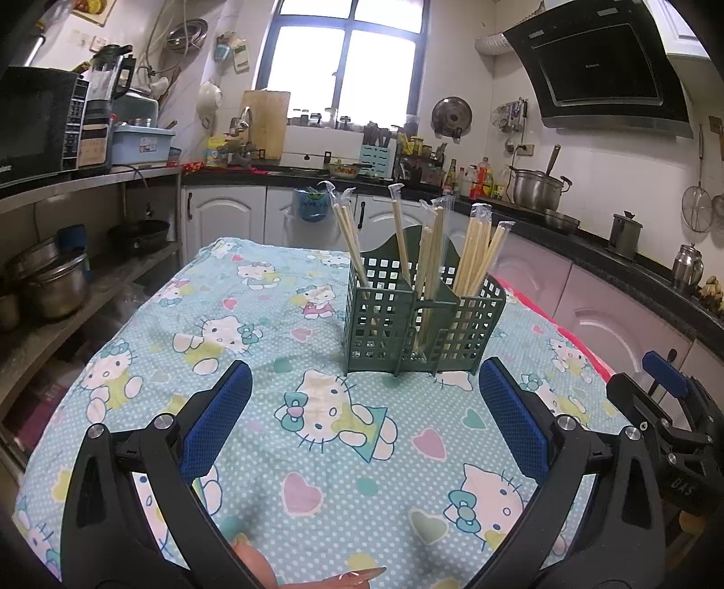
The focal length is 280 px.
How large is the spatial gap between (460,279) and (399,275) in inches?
3.13

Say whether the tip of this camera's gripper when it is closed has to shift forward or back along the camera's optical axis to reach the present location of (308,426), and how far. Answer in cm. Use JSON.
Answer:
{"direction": "forward", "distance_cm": 9.3}

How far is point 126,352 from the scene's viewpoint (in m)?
0.24

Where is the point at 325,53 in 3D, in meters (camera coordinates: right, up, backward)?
(-0.247, 1.623, -1.406)

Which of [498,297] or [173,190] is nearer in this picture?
[498,297]

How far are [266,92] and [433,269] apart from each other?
1748 millimetres

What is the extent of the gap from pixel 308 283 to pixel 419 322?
0.27 meters

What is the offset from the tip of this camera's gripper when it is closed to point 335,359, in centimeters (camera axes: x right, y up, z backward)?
(-3.0, -4.9, -19.2)

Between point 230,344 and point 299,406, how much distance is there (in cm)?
12.8

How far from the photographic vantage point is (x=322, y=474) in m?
0.18

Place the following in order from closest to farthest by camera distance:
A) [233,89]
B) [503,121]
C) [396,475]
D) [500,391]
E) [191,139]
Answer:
[500,391] → [396,475] → [191,139] → [233,89] → [503,121]

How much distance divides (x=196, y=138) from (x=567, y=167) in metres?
2.01

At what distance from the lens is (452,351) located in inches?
12.33

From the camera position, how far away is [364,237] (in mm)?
1288

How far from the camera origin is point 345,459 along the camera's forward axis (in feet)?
0.65

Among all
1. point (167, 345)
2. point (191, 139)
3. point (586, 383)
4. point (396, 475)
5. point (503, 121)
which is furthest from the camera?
point (503, 121)

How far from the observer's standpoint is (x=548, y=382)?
309mm

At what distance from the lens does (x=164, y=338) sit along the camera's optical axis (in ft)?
0.94

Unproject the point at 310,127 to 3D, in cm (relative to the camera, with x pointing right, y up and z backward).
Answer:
(-32.2, 101.0, -153.0)

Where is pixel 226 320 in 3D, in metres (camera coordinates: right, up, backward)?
(-0.187, -0.044, -0.354)

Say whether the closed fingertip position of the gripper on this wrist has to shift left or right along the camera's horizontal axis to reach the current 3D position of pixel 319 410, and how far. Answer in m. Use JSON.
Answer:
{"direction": "left", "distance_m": 0.040}

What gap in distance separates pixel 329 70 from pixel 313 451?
81.27 inches

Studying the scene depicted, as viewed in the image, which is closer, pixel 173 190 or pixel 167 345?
pixel 167 345

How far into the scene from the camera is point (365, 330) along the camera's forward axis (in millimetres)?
286

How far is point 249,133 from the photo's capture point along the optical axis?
1338 millimetres

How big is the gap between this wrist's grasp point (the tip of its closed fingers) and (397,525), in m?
0.14

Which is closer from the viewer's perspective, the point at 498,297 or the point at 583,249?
the point at 498,297
